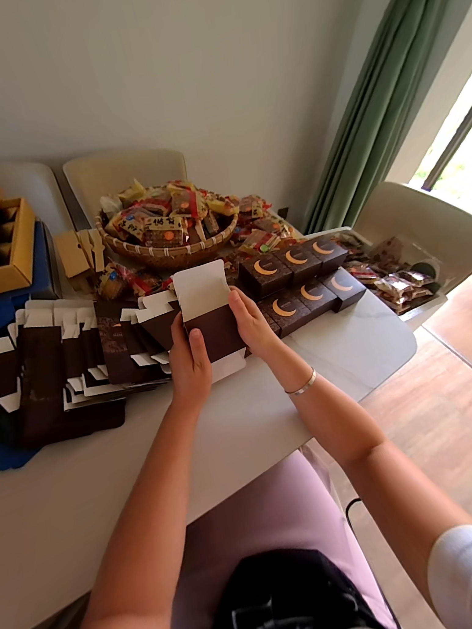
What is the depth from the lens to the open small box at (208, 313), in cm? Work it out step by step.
Edge pixels: (196, 266), (225, 377)
Actual span across the view ~ 18.5 cm
Apparent span = sqrt((225 - 196)**2 + (377 - 266)**2) = 115 px
Focal length ~ 240 px
Depth = focal length * actual span / apparent span = 240 * 18.5 / 115 = 38.6 cm
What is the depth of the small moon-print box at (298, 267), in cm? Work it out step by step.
Edge pixels: (290, 247), (310, 279)
Actual span across the view ~ 9.1 cm
Apparent span = sqrt((310 - 290)**2 + (279 - 247)**2) = 38 px
Depth = focal length * actual span / apparent span = 240 * 9.1 / 38 = 57.5 cm
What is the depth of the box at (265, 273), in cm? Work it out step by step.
Edge pixels: (242, 284), (284, 264)
Actual span across the view ~ 10.6 cm
Apparent span = sqrt((284 - 242)**2 + (284 - 264)**2) = 47 px
Depth = focal length * actual span / apparent span = 240 * 10.6 / 47 = 54.1 cm
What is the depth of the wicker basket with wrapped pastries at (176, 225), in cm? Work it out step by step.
Edge pixels: (99, 201), (236, 227)
Actual span across the view ~ 36.4 cm
Apparent span = sqrt((236 - 99)**2 + (227 - 201)**2) = 139 px
Depth = focal length * actual span / apparent span = 240 * 36.4 / 139 = 62.8 cm
